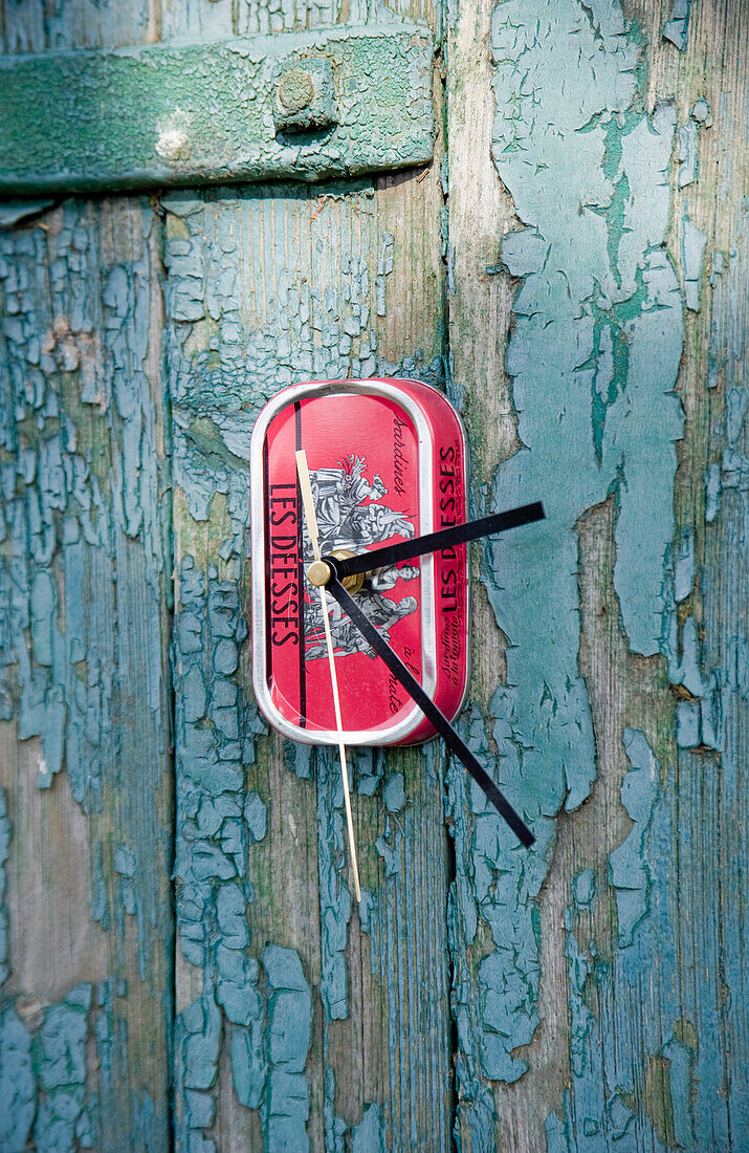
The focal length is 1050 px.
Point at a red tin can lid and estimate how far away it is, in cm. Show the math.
Position in the image: (357, 512)
Edge pixels: (354, 744), (365, 381)
Apparent span = √((365 − 354)² + (744 − 381)²) = 363 px
Real span ≈ 10.5 cm
Depth = focal length × real span / apparent span = 1050 × 10.5 / 363 = 30.4 cm
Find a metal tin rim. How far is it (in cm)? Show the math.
Position in the image: (426, 566)
Edge pixels: (344, 383), (347, 742)
Apparent span = √((347 − 344)² + (742 − 383)²) = 359 px
Real span ≈ 10.3 cm
Depth = focal length × real span / apparent span = 1050 × 10.3 / 359 = 30.1 cm
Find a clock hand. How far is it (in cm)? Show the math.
Position in the image: (330, 653)
Edge pixels: (302, 449), (360, 898)
Apparent span = √((360 − 302)² + (898 − 449)²) = 453 px
Real span ≈ 12.8 cm
Depth = focal length × real span / apparent span = 1050 × 12.8 / 453 = 29.7 cm
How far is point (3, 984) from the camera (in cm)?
34.3
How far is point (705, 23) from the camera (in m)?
0.30
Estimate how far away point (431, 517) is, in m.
0.30
